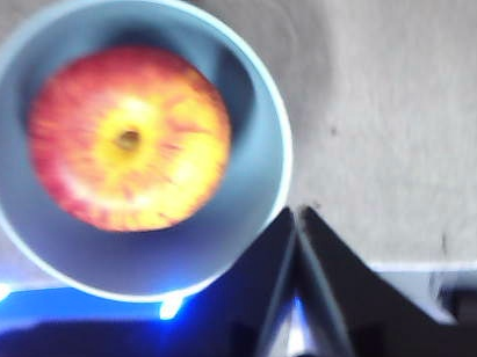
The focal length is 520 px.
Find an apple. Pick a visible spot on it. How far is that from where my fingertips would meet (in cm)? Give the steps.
Where the fingertips would meet: pixel (298, 219), depth ≈ 13.4 cm
Apple: pixel (129, 126), depth ≈ 19.2 cm
Forward = object depth − fingertip depth = 19.2 − 13.4 = 5.8 cm
Right of the fingertips ≈ -6.2 cm
Down from the fingertips ≈ -2.3 cm
Total distance = √(forward² + right² + down²) = √(5.8² + (-6.2)² + (-2.3)²) = 8.8 cm
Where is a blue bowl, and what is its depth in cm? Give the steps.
Pixel: (121, 266)
Edges: (27, 255), (229, 28)
Apparent size = √((229 − 27)² + (255 − 28)²) = 304 px
Actual size ≈ 11.9 cm
Depth = focal length × actual size / apparent size = 520 × 11.9 / 304 = 20.4 cm
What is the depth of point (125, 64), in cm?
19.1
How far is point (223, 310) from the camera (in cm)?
8.1
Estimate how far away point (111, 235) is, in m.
0.231
